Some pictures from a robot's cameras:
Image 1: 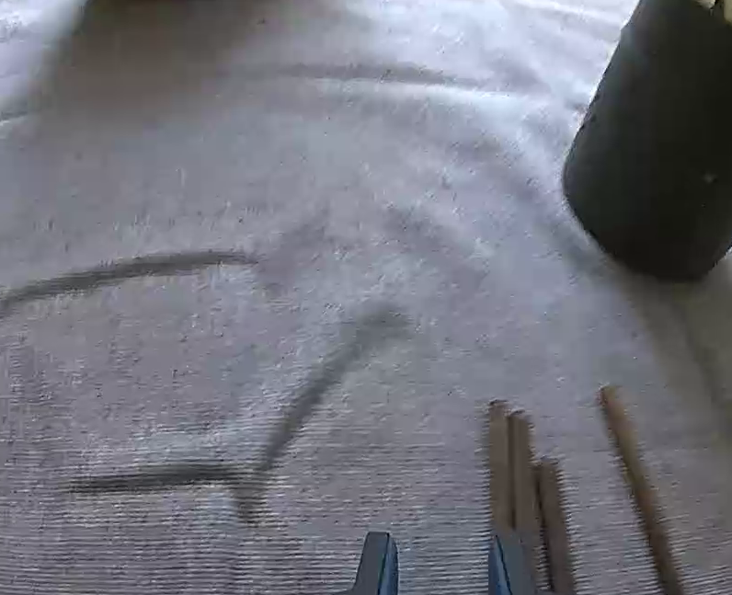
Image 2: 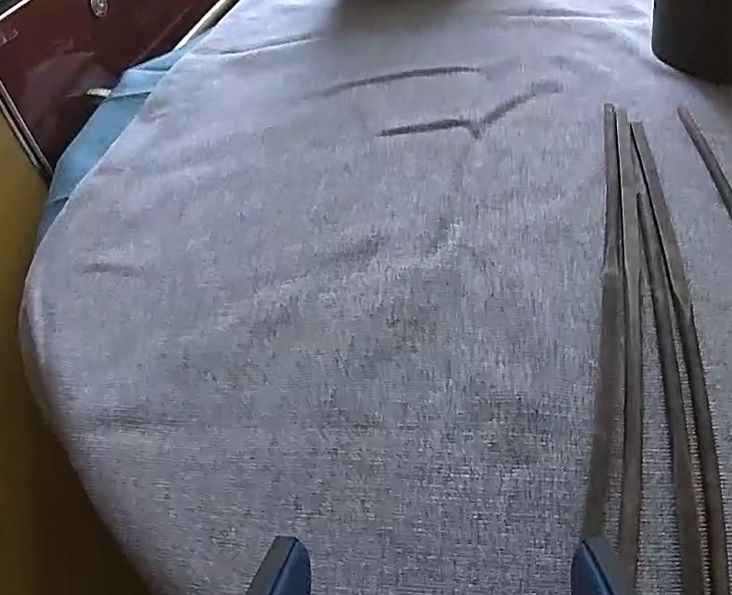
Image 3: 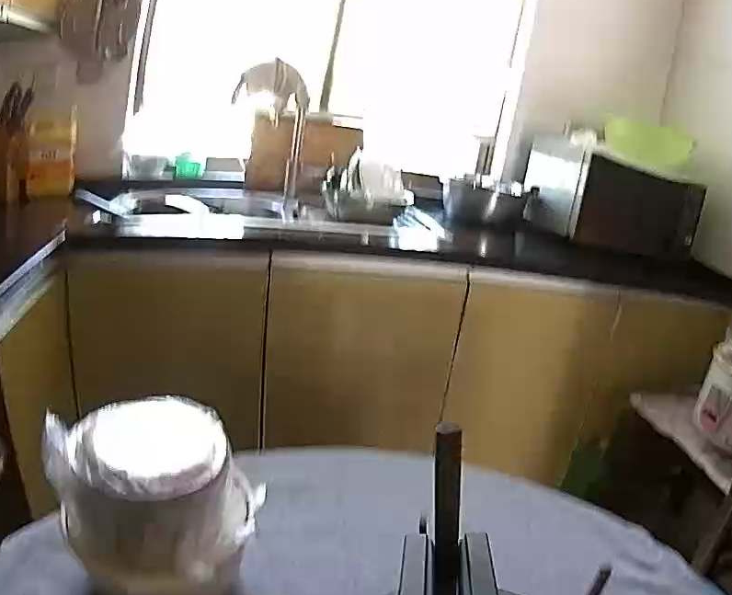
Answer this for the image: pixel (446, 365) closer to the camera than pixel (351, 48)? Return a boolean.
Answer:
True
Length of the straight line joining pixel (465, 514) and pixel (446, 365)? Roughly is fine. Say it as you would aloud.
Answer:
Sixty-five centimetres
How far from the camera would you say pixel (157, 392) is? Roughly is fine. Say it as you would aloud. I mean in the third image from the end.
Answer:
Fifteen centimetres
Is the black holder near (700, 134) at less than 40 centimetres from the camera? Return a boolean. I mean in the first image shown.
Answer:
True
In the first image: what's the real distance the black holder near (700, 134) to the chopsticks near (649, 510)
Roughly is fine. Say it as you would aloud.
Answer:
Eleven centimetres
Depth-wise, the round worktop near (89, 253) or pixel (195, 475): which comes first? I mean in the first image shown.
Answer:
Pixel (195, 475)
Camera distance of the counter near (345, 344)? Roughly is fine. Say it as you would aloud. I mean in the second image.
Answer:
Nineteen centimetres
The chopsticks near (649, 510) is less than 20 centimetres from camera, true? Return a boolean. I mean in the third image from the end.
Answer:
True
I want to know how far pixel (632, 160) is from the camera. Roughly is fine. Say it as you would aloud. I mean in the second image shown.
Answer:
Twenty-three centimetres
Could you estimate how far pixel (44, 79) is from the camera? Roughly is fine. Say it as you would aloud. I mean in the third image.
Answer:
One hundred thirty-four centimetres
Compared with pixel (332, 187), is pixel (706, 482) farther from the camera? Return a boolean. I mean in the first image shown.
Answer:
False
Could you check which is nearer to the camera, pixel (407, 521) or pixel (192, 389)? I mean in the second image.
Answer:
Pixel (407, 521)
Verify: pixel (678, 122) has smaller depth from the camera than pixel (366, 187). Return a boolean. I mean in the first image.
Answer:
True
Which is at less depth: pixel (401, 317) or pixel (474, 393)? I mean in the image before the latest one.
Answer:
Pixel (474, 393)
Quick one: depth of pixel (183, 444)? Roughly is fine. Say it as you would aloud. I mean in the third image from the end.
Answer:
Fourteen centimetres
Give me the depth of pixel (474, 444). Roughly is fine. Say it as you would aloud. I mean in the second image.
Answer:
Sixteen centimetres
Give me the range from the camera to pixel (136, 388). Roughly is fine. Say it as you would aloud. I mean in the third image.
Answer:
One hundred twelve centimetres
